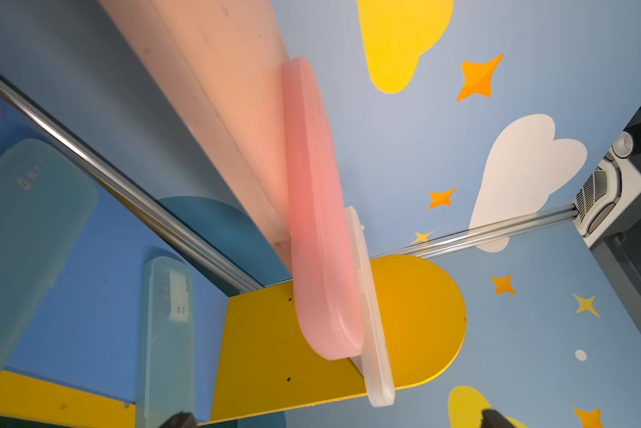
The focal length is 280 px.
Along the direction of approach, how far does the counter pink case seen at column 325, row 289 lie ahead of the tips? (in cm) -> 4.9 cm
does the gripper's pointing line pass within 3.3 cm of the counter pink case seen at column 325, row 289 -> Yes
